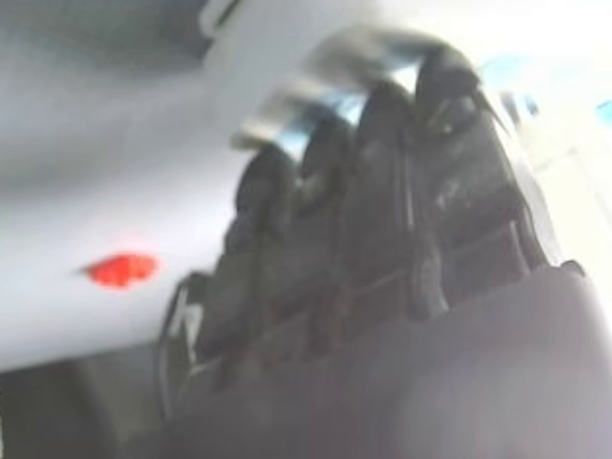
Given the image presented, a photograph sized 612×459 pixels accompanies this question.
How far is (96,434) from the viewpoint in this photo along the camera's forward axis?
83.4 centimetres

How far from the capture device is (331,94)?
0.565ft

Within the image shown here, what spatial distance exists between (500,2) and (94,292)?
436 millimetres

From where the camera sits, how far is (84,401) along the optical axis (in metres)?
0.849

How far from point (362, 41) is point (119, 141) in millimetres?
138

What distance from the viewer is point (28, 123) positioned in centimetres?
23.0

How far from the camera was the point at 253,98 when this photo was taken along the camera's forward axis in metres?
0.187

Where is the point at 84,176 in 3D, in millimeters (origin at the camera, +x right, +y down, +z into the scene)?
(-106, -26, 294)

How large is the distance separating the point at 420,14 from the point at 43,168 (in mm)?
177

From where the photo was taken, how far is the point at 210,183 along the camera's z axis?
1.187 feet

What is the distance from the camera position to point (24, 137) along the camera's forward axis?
239 mm

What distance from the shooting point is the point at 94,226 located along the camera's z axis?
1.220ft

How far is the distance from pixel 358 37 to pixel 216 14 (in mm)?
49

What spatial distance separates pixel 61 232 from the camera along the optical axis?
1.183 feet

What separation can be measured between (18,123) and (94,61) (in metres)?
0.046

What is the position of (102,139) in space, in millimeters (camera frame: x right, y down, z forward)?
(-86, -38, 261)

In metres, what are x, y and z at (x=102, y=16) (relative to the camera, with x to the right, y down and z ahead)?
(-0.061, -0.063, 0.184)

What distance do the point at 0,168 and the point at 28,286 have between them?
8.64 inches
